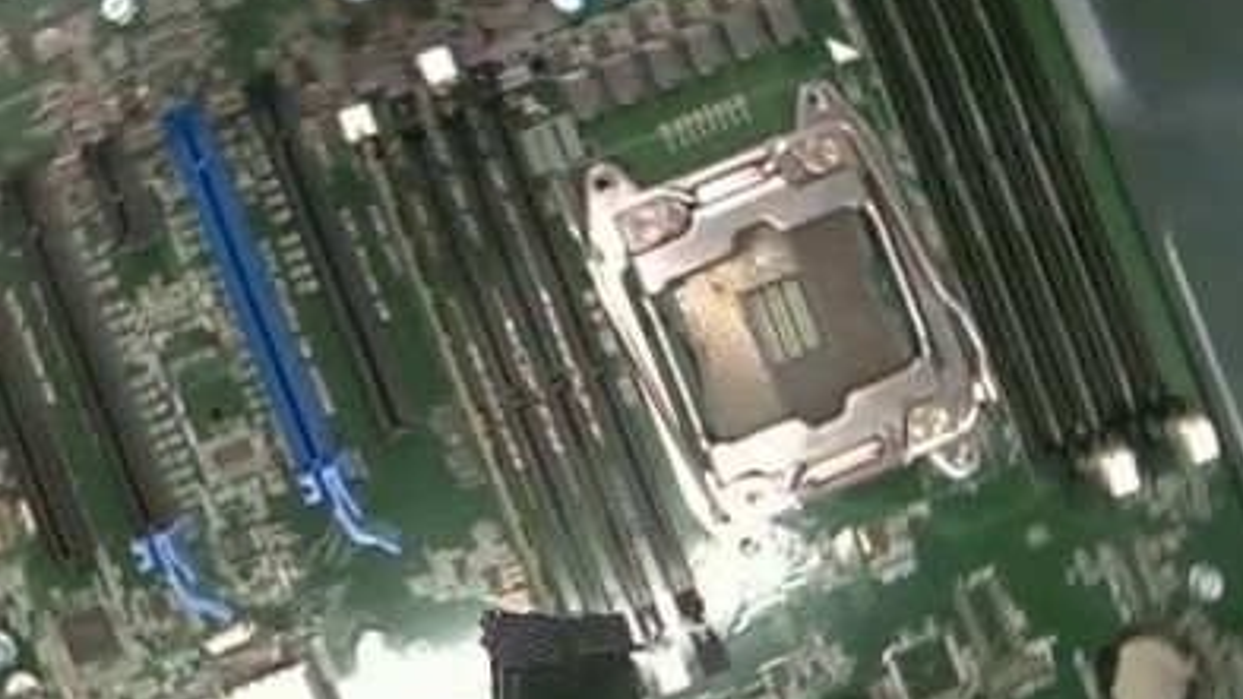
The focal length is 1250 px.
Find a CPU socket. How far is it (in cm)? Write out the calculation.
Pixel: (789, 314)
Edge pixels: (729, 159), (852, 481)
Size in pixels = sqrt((852 - 729)^2 + (481 - 159)^2) = 345 px
Actual size: about 8.3 cm
Distance = focal length * actual size / size in pixels = 1250 * 8.3 / 345 = 30.1 cm
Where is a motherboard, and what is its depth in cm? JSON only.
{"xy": [583, 204], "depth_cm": 30.3}
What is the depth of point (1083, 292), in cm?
30.6
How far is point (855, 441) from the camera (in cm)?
30.1
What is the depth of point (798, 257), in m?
0.302
